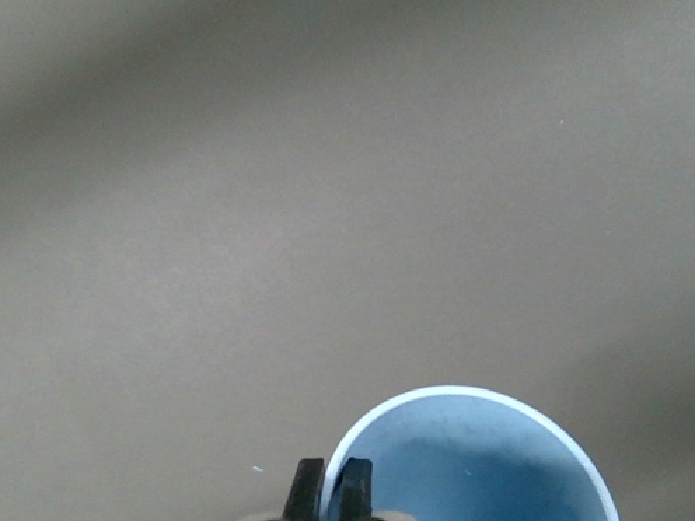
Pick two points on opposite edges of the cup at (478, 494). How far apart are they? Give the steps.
Actual size ≈ 7.8 cm
Endpoints: (324, 490), (611, 498)
Size in the image = √((611 - 324)² + (498 - 490)²) = 287 px
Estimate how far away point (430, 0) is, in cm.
40.3
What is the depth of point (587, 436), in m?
0.41
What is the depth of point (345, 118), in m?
0.42
